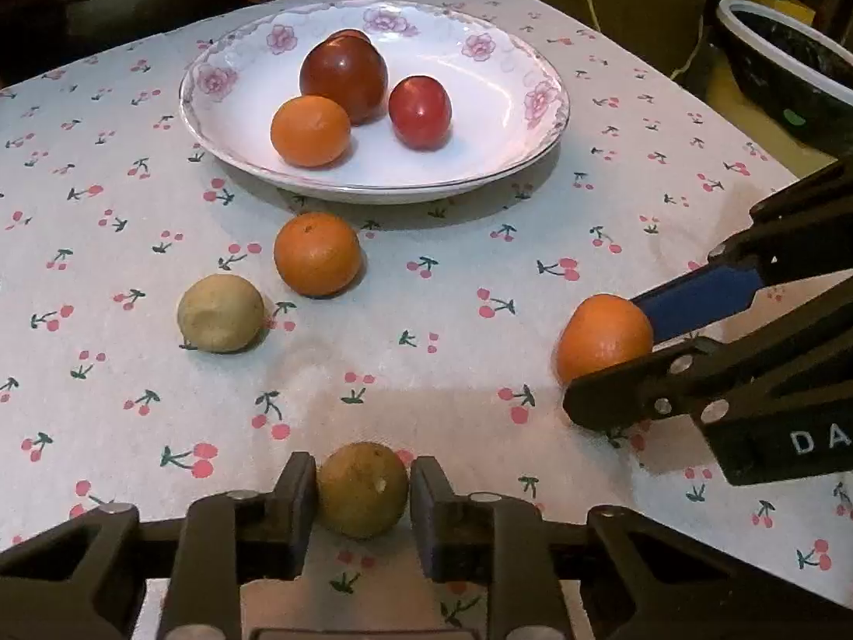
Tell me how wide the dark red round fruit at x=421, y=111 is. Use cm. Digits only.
2.8
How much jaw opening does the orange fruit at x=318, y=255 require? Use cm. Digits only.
3.0
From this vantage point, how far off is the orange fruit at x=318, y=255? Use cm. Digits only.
19.9
